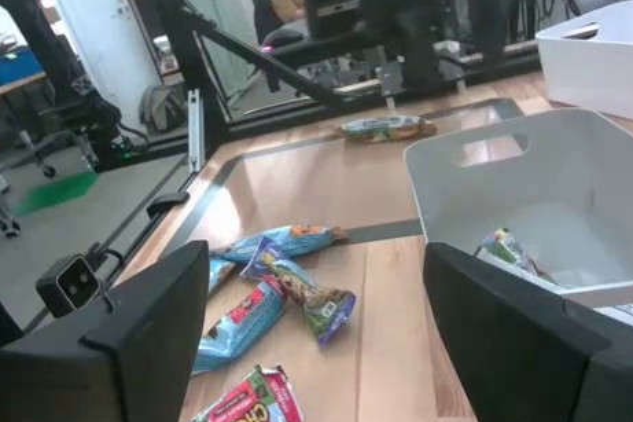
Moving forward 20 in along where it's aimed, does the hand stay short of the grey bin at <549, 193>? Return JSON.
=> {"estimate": false}
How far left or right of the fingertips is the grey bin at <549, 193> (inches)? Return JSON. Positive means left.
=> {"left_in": -8.5}
